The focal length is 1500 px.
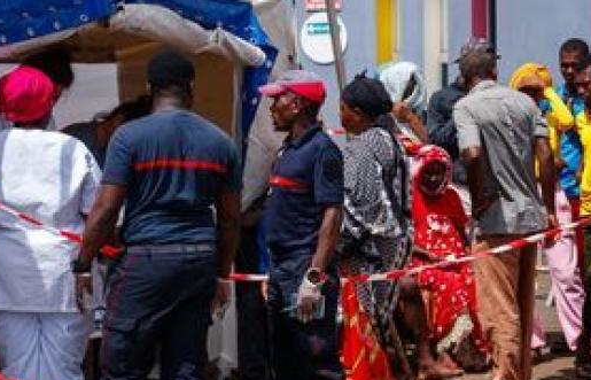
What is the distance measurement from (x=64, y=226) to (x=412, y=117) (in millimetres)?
3398

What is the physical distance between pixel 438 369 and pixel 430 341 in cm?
23

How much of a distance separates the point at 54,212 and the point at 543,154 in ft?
10.1

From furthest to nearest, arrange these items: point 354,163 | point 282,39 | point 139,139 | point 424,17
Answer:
point 424,17
point 282,39
point 354,163
point 139,139

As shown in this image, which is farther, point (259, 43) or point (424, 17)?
point (424, 17)

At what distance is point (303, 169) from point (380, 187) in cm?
89

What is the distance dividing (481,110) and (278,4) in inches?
56.3

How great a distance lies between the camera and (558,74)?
49.5 ft

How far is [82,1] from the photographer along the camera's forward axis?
681 cm

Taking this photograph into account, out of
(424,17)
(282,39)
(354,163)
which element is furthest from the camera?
(424,17)

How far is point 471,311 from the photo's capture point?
9111mm

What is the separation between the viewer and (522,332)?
8.23m

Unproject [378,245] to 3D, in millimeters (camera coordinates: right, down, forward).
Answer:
(403, 269, 7344)

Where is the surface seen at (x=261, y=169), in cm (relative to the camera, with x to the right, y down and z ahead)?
(-19, -11, 836)

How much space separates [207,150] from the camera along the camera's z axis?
232 inches

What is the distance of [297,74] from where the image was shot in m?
6.68

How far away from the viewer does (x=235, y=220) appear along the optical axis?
240 inches

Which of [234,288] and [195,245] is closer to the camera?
[195,245]

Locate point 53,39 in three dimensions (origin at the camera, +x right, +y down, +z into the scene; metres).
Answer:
(-1.09, -0.68, 6.75)

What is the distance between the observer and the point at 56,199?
631 centimetres

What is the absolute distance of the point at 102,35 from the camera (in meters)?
8.53

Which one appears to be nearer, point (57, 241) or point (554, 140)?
point (57, 241)

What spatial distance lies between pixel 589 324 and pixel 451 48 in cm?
765
